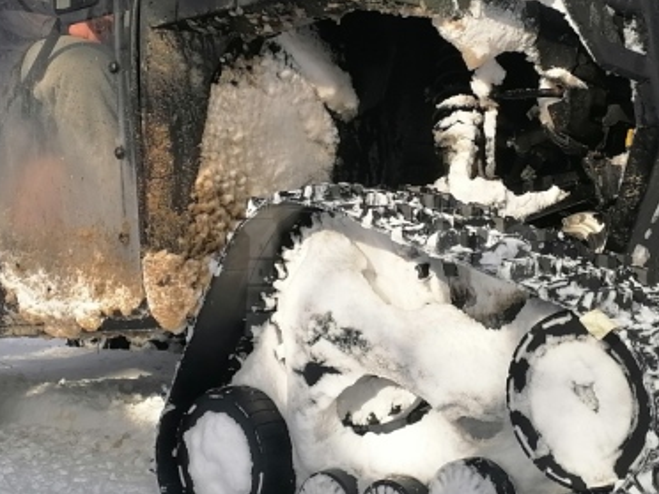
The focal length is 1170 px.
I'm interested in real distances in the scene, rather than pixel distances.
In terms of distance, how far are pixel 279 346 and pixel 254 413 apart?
19 cm

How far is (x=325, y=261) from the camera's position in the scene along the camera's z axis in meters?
3.03

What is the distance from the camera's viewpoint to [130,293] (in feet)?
11.5

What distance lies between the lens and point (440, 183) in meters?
3.29

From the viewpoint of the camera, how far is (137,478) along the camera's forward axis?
12.5ft

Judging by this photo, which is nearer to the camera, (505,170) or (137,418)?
(505,170)

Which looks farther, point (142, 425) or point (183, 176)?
point (142, 425)

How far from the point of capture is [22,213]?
388 centimetres

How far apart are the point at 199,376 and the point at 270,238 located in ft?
1.48

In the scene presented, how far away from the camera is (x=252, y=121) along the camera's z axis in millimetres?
3397

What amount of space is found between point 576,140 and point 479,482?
0.93 metres

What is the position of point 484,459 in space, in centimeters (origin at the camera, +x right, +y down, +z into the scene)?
(36, 49, 265)

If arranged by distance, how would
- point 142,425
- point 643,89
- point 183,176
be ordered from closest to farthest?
point 643,89 → point 183,176 → point 142,425

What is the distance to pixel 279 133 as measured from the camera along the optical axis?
3.45 metres

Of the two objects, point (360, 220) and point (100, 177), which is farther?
point (100, 177)

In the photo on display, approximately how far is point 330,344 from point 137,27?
43.2 inches

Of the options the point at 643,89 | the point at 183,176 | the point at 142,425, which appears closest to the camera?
the point at 643,89

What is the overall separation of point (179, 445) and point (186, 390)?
159 millimetres

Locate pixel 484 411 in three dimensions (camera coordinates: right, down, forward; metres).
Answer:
(0.37, 0.39, 2.76)

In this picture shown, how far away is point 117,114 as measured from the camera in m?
3.46

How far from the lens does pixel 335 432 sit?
2.99m

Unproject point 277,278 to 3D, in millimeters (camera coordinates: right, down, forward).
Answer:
(-139, 86, 3147)

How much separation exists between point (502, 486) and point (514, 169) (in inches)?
37.0
